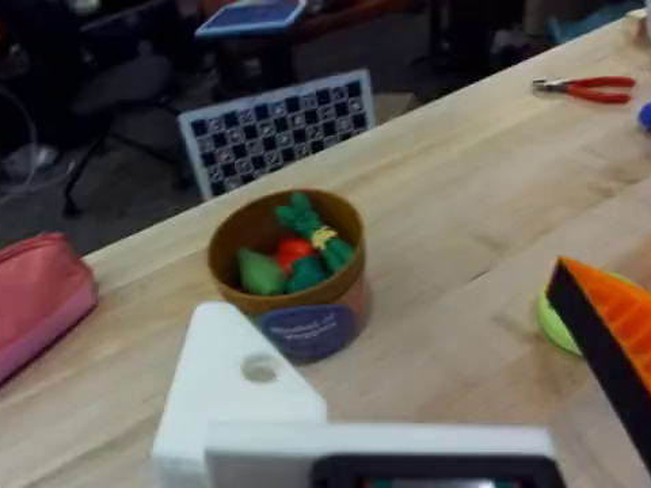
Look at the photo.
The spot at pixel (145, 202) further away than the spot at pixel (532, 323)?
1: No 2: Yes
-> 2
Depth of the spot at pixel (377, 389) from the viewer?
1: 1851 millimetres 2: 3928 millimetres 3: 872 millimetres 4: 411 millimetres
-> 4
Can you tell me which is farther away, the spot at pixel (170, 327) or the spot at pixel (307, 86)?
1: the spot at pixel (170, 327) 2: the spot at pixel (307, 86)
-> 2
Is the spot at pixel (644, 216) or is the spot at pixel (335, 77) the farther one from the camera?
1: the spot at pixel (644, 216) 2: the spot at pixel (335, 77)
-> 2
